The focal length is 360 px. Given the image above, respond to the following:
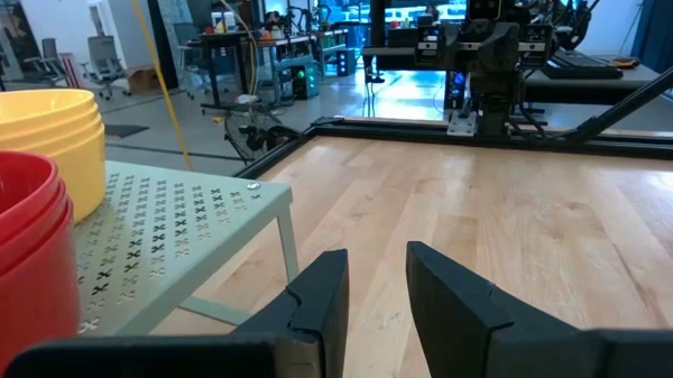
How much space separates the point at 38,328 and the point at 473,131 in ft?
2.34

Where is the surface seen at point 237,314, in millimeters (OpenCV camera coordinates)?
(-90, 113, 327)

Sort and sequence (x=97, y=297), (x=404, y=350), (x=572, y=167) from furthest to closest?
(x=572, y=167)
(x=404, y=350)
(x=97, y=297)

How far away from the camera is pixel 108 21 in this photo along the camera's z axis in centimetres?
452.3

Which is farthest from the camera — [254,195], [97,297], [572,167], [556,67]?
[556,67]

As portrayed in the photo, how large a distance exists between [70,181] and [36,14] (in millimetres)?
5446

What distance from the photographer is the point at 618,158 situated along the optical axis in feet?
1.95

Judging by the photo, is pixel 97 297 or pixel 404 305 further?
pixel 404 305

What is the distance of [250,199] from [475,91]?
21.98 inches

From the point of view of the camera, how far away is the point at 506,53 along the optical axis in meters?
0.48

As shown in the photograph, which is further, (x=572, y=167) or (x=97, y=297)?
(x=572, y=167)

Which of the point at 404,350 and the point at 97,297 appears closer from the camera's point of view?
the point at 97,297

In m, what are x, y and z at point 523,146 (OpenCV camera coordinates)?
(0.343, -0.078, 0.662)

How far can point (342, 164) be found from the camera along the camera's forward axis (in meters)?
0.64

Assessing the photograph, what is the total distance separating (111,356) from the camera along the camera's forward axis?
0.117 feet

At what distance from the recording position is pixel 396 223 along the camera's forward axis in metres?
0.45

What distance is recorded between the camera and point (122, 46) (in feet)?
15.37

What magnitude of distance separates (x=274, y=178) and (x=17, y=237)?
506 millimetres

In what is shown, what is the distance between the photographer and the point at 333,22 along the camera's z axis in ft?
14.78

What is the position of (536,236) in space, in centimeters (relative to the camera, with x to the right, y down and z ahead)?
(22.7, 5.3, 40.7)

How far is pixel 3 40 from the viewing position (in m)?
4.00

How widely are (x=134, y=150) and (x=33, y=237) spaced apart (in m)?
3.66

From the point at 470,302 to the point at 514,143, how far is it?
2.228 ft
